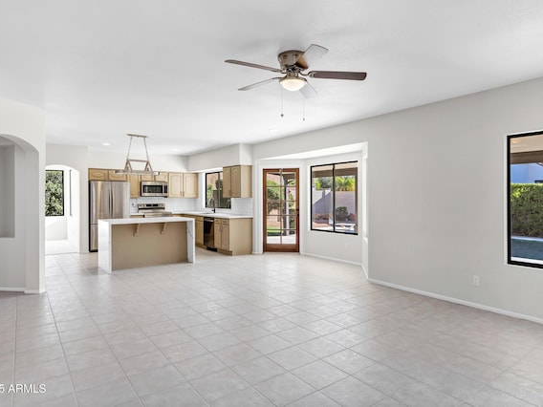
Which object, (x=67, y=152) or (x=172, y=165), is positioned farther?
(x=172, y=165)

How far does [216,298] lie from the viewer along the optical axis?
15.4ft

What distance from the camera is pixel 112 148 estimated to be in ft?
29.3

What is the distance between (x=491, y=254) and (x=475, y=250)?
18 cm

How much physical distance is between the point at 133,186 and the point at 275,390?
834 centimetres

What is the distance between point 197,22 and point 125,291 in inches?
151

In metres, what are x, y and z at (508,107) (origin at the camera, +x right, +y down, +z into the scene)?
(2.61, -1.06, 3.90)

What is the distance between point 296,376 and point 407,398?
769 millimetres

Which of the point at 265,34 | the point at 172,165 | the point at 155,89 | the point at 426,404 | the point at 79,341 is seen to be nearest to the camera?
the point at 426,404

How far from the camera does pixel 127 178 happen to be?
9598mm

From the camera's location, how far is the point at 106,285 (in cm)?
550

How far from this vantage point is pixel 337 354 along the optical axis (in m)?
3.00

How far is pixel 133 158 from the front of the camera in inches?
389

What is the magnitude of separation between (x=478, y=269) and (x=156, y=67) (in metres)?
4.15

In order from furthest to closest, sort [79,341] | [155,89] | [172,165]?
[172,165], [155,89], [79,341]

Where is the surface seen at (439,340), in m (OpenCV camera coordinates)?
(1.53, 1.25, 3.25)

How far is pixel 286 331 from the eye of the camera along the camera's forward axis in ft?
11.6

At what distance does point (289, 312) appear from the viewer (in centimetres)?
409

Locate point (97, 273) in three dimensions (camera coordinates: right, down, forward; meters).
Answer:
(-2.99, 1.21, 6.36)

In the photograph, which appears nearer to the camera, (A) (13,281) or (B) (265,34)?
(B) (265,34)

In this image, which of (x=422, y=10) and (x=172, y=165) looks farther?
(x=172, y=165)

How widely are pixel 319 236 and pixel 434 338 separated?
455 centimetres

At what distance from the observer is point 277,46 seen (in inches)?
117
